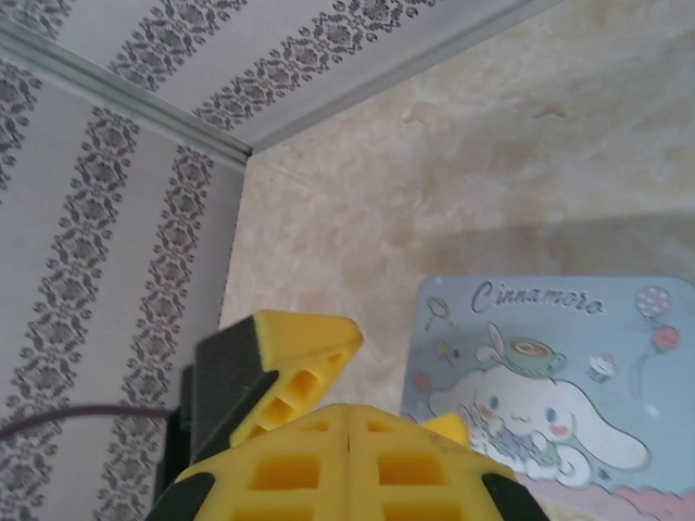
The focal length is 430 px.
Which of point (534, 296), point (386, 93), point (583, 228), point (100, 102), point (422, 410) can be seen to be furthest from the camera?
point (100, 102)

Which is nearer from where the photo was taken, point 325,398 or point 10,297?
point 325,398

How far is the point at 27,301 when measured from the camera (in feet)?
1.802

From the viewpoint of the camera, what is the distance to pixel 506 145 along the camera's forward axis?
1.297 ft

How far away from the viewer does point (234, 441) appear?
0.435 ft

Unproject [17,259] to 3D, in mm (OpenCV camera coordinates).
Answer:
(-427, -7, 546)

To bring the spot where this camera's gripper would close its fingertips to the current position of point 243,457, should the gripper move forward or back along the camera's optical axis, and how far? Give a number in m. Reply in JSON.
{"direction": "back", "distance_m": 0.025}

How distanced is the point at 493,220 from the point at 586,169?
0.276 feet

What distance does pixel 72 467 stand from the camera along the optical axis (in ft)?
1.844

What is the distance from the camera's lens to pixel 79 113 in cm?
61.6

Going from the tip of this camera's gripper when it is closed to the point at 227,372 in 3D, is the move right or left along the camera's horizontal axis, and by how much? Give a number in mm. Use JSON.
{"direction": "left", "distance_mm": 42}

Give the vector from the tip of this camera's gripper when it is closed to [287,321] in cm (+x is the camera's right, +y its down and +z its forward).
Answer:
(-2.2, -1.5, 6.1)

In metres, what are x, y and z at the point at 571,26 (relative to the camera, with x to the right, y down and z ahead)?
(0.201, -0.215, 0.380)

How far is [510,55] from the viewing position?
1.369 feet

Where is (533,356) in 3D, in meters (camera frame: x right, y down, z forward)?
(0.113, 0.056, 0.259)

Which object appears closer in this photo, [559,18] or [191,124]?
[559,18]

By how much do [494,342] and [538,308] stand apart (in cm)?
3.5

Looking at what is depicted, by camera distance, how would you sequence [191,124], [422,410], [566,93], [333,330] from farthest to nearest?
[191,124] > [566,93] > [422,410] > [333,330]

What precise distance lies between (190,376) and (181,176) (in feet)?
2.041

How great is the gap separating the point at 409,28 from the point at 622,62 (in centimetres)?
24.0

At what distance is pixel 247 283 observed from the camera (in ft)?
2.130

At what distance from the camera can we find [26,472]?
529 mm

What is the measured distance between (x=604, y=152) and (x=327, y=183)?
332 millimetres

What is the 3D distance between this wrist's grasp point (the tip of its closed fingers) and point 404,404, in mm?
235

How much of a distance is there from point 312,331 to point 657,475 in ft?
0.620

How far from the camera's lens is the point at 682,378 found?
0.680ft

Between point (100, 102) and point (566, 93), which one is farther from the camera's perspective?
point (100, 102)
